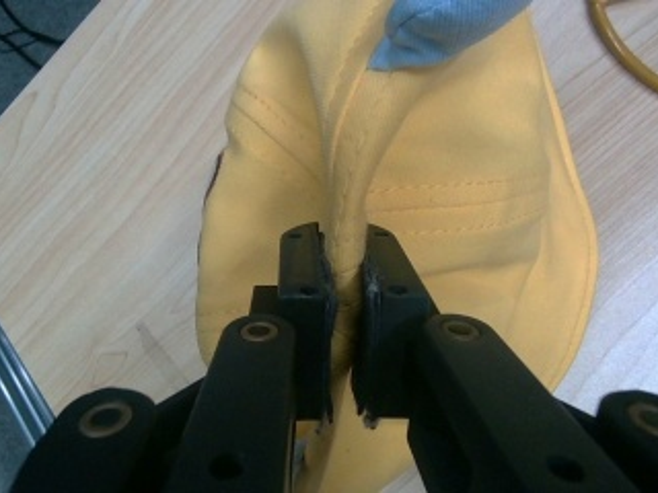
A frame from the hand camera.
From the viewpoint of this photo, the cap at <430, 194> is 13 centimetres away.
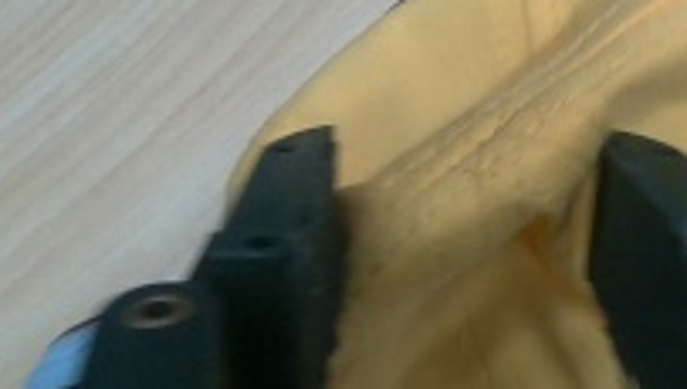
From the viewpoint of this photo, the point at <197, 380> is 6 centimetres away.
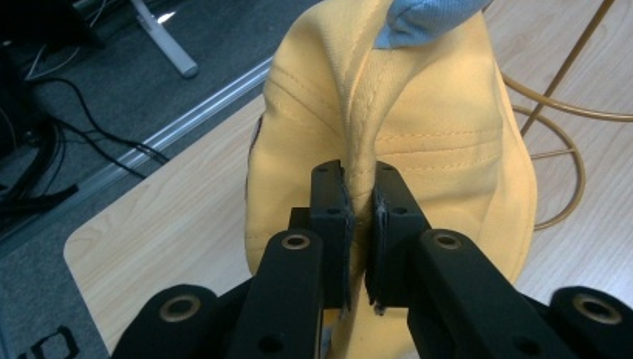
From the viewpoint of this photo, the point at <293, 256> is 7 centimetres away.
